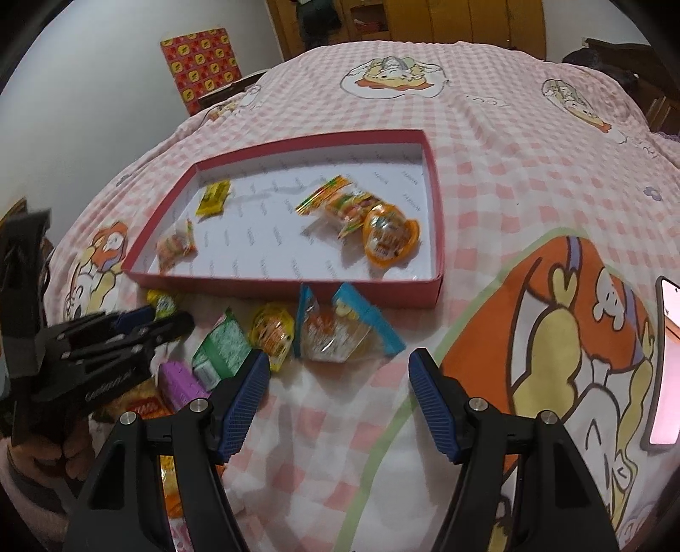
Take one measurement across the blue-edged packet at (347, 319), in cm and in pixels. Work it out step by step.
Actual span ≈ 3.9 cm
Endpoints: (347, 282), (349, 361)
Apparent span = sqrt((349 - 347)^2 + (361 - 282)^2) = 79 px
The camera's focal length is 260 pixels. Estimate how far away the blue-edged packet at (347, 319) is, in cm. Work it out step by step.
Depth = focal length * actual span / apparent span = 260 * 3.9 / 79 = 12.8 cm
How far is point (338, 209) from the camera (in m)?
0.181
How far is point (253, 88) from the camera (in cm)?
68.2
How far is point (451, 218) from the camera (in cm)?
17.7
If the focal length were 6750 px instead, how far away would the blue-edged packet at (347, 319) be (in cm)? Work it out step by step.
Depth = focal length * actual span / apparent span = 6750 * 3.9 / 79 = 333.2 cm
